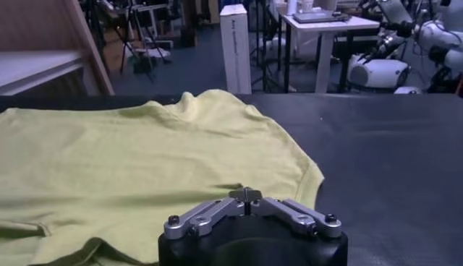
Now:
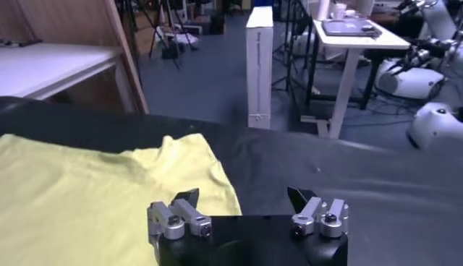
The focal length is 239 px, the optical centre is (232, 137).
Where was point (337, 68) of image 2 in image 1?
[309, 68]
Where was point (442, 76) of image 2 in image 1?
[406, 65]
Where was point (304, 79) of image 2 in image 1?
[280, 80]
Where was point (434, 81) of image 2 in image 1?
[400, 70]
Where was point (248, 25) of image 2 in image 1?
[221, 13]
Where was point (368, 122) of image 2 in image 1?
hidden
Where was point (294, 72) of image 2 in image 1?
[269, 74]
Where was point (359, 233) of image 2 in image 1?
[381, 166]
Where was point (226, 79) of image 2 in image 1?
[202, 86]
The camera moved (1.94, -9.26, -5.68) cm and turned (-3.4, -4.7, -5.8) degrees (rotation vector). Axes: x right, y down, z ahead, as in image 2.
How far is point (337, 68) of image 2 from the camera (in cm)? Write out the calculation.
In image 1: (309, 68)
Lens distortion: small
Corrected for the turn = (309, 68) rotated by (3.4, 4.7, 5.8) degrees = (341, 60)
Disparity in y = 60 - 68 = -8 px, too small to triangulate
Estimated depth ≈ 304.1 cm
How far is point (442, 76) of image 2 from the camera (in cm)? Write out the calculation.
In image 1: (406, 65)
Lens distortion: small
Corrected for the turn = (406, 65) rotated by (3.4, 4.7, 5.8) degrees = (450, 64)
Disparity in y = 64 - 76 = -12 px
Pixels from centre = 64 - 137 = -73 px
Depth = (focal length × move down - pixels from centre × move ahead) / disparity = (239 × (-9.26) - (-73) × (-5.68)) / (-12) = (-2213.14 - 414.64) / (-12) = -2627.78 / (-12) = 219.0 cm
